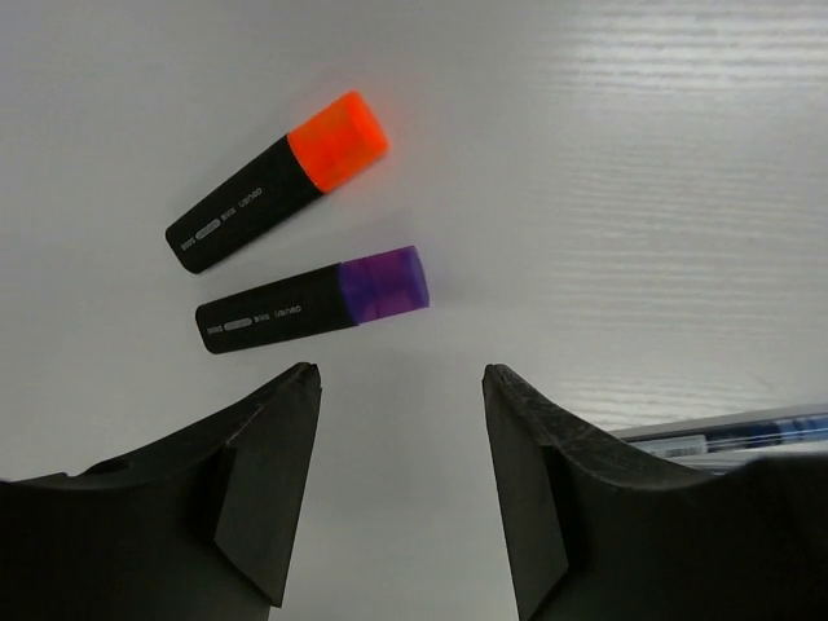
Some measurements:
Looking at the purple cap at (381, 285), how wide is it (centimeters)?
3 centimeters
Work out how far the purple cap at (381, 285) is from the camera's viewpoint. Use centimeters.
20 centimeters
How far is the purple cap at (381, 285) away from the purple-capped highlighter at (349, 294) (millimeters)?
13 millimeters
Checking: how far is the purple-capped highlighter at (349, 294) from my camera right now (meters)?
0.20 meters
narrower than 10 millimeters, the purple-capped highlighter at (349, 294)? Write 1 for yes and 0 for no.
0
